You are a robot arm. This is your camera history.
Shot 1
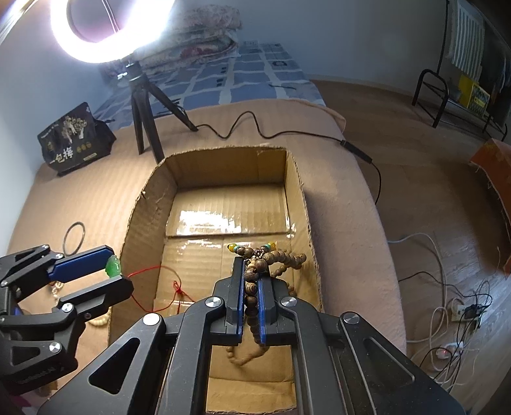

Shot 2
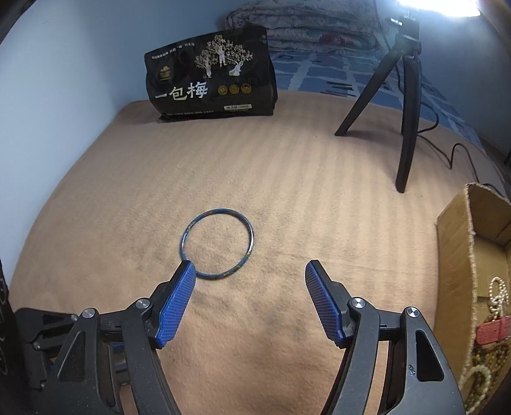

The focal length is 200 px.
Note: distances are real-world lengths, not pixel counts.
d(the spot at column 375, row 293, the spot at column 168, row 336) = 0.148 meters
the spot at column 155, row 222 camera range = 0.203 meters
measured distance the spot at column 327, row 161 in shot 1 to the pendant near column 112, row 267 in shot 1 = 0.315 meters
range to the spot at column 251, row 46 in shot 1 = 0.969 meters
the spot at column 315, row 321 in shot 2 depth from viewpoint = 0.127 meters
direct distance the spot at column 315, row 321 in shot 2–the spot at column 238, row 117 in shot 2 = 0.314 meters
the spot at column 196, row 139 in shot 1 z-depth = 0.364 meters
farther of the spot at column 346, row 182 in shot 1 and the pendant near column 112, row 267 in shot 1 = the spot at column 346, row 182 in shot 1
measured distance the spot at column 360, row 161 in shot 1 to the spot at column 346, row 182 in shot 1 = 0.579 meters
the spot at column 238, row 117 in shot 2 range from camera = 0.317 meters
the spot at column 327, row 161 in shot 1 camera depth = 0.306 meters
